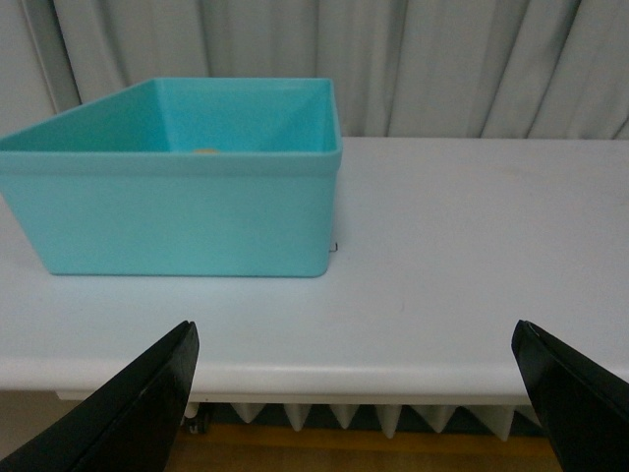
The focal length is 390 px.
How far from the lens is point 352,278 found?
34.7cm

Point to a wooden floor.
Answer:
(355,446)

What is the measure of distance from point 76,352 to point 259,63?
489 mm

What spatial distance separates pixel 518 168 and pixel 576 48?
0.195 meters

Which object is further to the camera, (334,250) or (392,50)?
(392,50)

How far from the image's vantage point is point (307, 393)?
0.888ft

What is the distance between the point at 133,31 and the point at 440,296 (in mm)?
568

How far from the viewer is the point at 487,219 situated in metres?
0.449

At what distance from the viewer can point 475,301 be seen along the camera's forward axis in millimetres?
330

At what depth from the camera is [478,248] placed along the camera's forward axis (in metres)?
0.397

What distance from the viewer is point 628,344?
29.3 centimetres

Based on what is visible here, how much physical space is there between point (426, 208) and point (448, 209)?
0.091 feet

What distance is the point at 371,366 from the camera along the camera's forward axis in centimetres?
27.0

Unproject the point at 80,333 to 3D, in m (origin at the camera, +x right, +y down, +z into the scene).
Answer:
(-0.176, 0.069, 0.292)

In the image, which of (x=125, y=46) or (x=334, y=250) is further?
(x=125, y=46)

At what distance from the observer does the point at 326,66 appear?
0.600 m

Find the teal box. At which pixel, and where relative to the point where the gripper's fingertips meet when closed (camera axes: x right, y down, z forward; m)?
(187, 210), offset (-0.104, -0.044, 0.191)

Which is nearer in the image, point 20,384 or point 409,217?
point 20,384

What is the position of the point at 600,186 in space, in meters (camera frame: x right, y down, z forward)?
(0.386, -0.074, 0.523)
